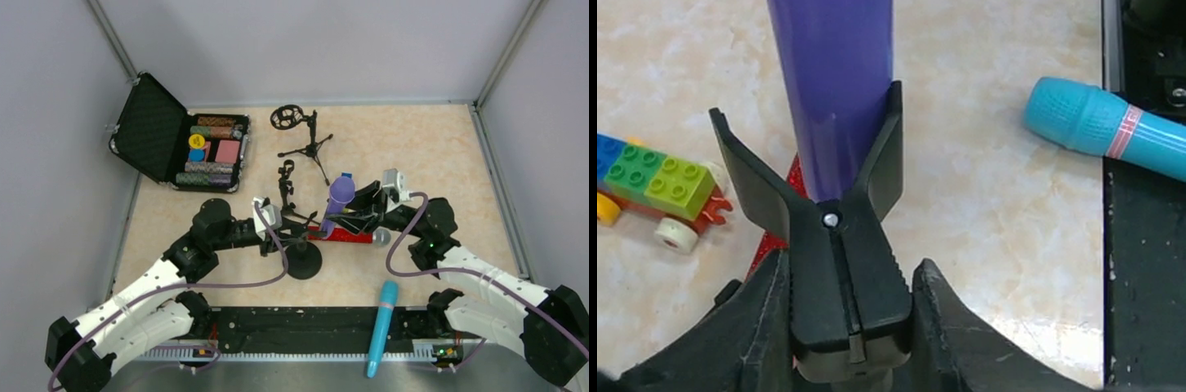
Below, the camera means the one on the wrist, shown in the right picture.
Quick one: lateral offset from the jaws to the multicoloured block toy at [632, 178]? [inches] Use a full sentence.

To be in line with the multicoloured block toy at [632, 178], the fingertips should slide 5.6 in left.

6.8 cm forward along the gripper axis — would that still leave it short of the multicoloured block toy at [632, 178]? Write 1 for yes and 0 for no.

1

